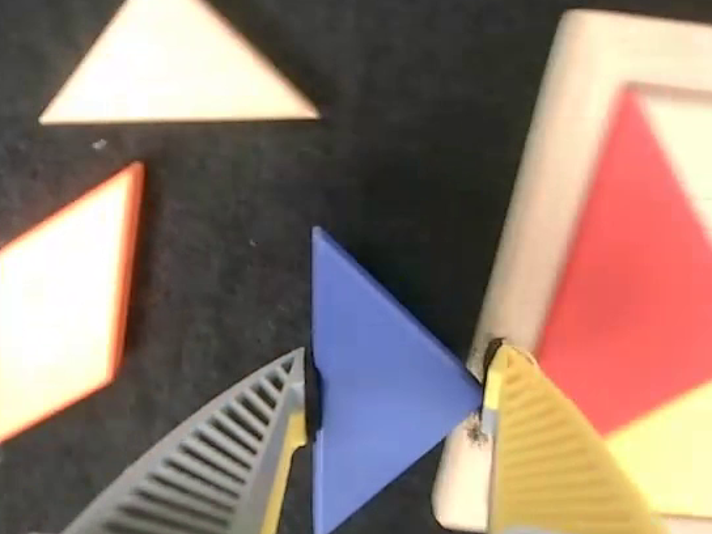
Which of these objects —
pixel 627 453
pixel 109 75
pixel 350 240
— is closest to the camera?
pixel 109 75

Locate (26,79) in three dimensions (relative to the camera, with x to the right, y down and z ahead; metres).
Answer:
(-0.060, -0.034, 0.108)

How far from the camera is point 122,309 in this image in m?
0.122

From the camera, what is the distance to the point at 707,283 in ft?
0.399

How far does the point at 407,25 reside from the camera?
0.344 ft

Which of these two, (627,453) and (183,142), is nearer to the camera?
(183,142)

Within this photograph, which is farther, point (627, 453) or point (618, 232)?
point (627, 453)

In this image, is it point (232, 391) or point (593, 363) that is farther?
point (593, 363)

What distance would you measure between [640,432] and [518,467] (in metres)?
0.068

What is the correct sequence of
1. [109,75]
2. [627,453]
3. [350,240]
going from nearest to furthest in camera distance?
[109,75] → [350,240] → [627,453]

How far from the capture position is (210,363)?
13.7 centimetres

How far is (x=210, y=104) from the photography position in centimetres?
10.3

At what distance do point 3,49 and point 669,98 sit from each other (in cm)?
12.0

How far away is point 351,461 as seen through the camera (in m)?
0.126

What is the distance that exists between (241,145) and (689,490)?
139 mm

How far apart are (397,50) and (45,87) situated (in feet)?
0.211

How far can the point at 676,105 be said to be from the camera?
112 mm

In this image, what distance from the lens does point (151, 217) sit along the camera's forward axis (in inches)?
4.74

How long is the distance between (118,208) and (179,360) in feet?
0.137

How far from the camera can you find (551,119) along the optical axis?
4.18 inches

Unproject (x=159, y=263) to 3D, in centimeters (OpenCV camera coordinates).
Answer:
(-4.2, -0.1, 12.5)

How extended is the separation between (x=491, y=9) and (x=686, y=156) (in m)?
0.048

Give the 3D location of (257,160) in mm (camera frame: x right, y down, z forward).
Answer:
(-19, -21, 115)
